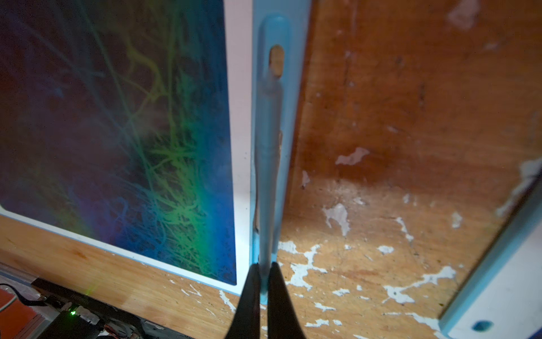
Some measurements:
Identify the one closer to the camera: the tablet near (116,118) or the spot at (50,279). The tablet near (116,118)
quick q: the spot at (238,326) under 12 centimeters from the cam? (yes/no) Yes
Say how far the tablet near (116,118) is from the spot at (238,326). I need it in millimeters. 97 millimeters
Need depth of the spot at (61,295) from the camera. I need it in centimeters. 29.4 centimeters
